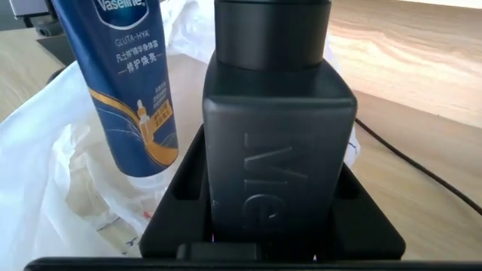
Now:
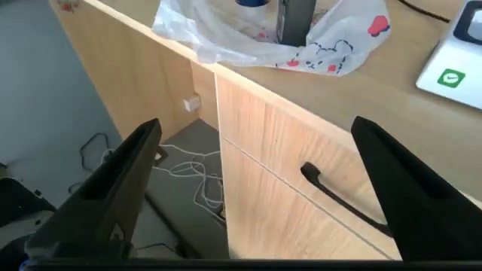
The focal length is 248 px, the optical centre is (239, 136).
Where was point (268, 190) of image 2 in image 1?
out of view
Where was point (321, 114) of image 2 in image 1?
out of view
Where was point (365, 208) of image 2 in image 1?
out of view
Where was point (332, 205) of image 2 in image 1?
out of view
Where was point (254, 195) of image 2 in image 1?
out of view
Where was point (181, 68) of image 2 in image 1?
hidden
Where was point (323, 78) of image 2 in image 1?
out of view
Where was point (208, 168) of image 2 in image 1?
out of view
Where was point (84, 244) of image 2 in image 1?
on the gripper
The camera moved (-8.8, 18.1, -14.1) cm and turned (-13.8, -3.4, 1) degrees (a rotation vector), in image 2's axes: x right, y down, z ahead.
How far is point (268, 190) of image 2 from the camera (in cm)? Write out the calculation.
Same point in image 1: out of view, so can't triangulate
Depth: about 44.1 cm
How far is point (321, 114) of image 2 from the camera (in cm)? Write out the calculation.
Same point in image 1: out of view, so can't triangulate
Depth: about 25.7 cm
